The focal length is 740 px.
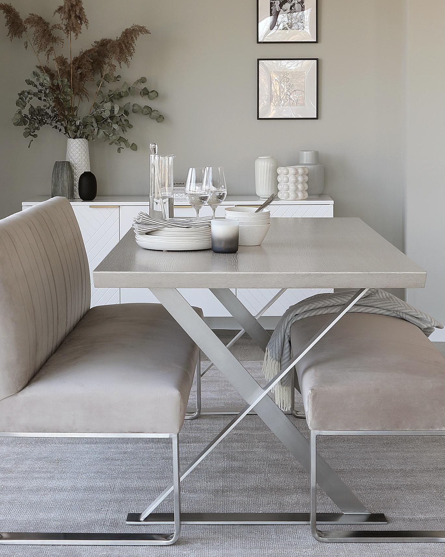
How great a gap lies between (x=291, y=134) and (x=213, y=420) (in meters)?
2.23

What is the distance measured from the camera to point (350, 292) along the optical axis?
2806 millimetres

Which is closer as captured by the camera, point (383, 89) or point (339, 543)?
point (339, 543)

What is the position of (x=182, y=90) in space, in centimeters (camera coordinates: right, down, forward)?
(-25, -117, 462)

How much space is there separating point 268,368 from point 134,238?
0.67m

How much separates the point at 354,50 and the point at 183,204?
1427mm

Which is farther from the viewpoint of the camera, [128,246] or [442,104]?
[442,104]

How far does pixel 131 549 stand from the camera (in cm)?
203

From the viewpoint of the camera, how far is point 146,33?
14.5 feet

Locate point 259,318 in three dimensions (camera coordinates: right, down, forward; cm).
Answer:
(23, 25, 454)

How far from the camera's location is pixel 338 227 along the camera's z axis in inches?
108

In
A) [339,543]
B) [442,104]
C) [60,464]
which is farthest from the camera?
[442,104]

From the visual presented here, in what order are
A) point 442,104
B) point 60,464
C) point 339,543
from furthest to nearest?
1. point 442,104
2. point 60,464
3. point 339,543

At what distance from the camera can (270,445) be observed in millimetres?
2760

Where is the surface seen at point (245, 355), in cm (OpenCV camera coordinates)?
(13, 43, 412)

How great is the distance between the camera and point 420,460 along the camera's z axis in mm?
2627

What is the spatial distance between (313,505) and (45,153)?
10.9 feet

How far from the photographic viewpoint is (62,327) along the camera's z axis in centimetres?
246

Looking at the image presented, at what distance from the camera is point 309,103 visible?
4.59 m

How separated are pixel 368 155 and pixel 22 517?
3227 mm

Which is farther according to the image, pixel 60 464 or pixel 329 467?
pixel 60 464

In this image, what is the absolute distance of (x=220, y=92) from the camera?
4619mm

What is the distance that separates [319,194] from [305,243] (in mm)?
2211
